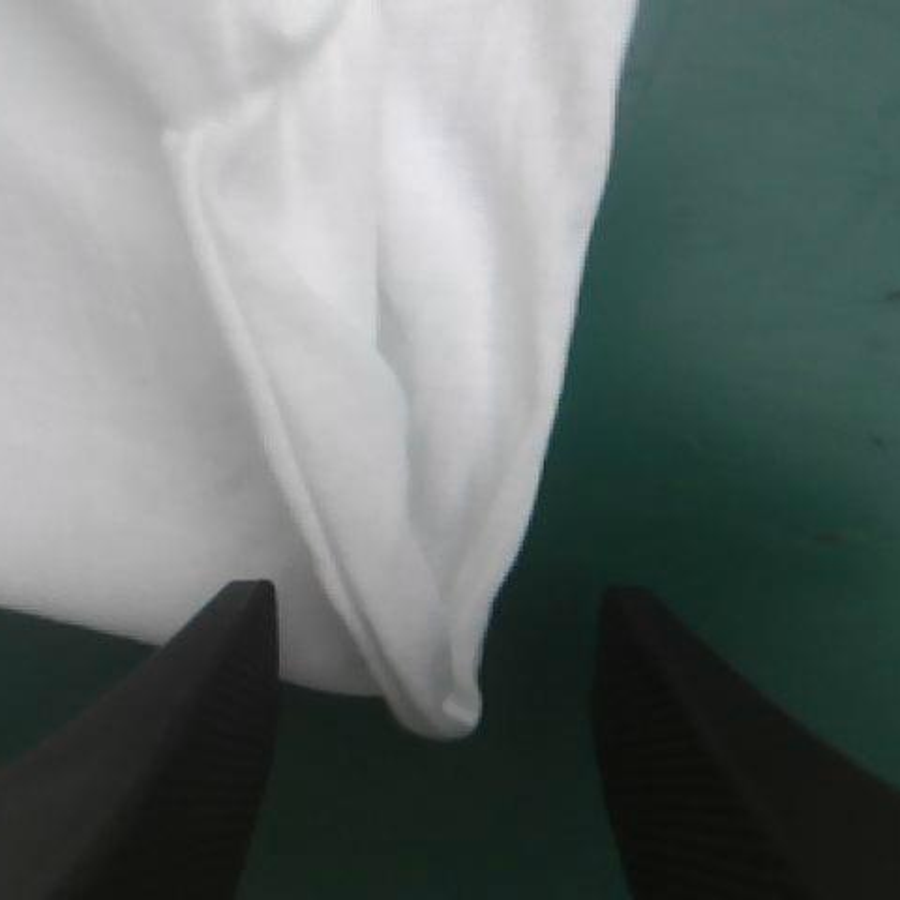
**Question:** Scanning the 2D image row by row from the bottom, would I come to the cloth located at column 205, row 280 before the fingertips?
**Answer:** no

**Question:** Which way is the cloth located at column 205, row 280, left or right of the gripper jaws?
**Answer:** left

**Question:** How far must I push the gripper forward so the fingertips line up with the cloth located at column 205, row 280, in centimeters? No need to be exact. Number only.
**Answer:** 2

